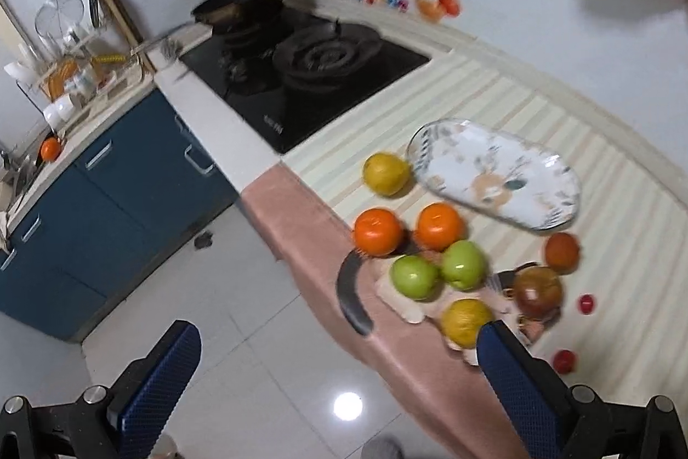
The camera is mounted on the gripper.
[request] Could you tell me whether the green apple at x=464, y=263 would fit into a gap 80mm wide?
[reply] yes
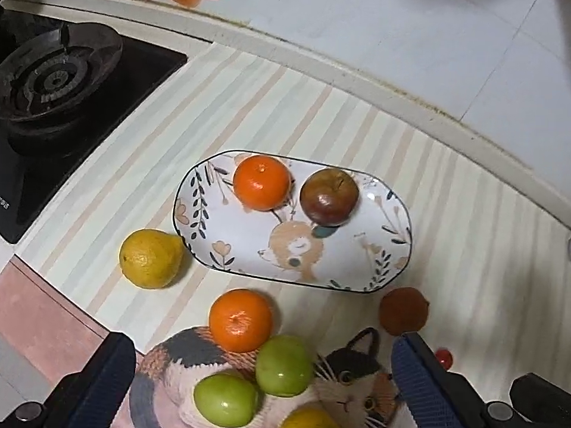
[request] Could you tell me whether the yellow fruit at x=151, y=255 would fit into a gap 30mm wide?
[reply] no
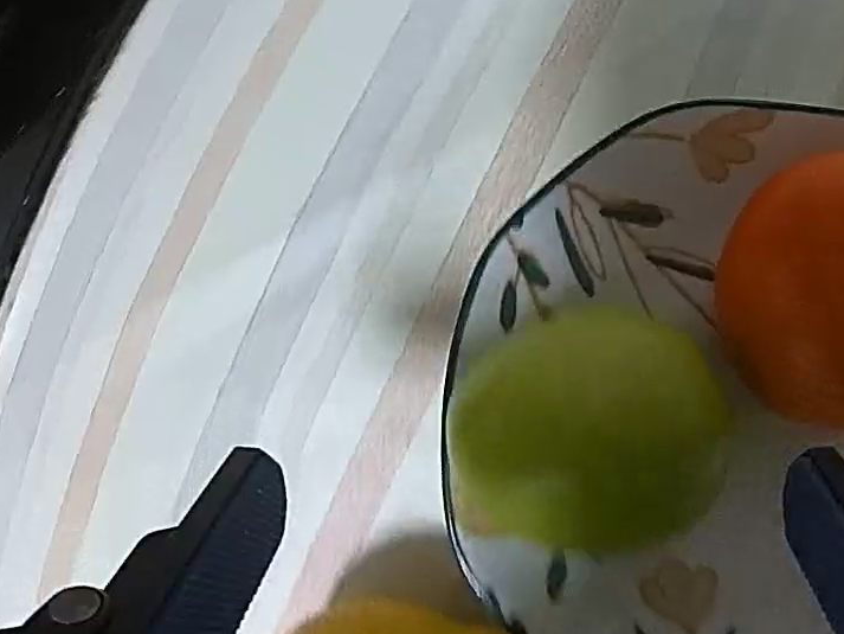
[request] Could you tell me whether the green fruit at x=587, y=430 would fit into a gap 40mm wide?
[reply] no
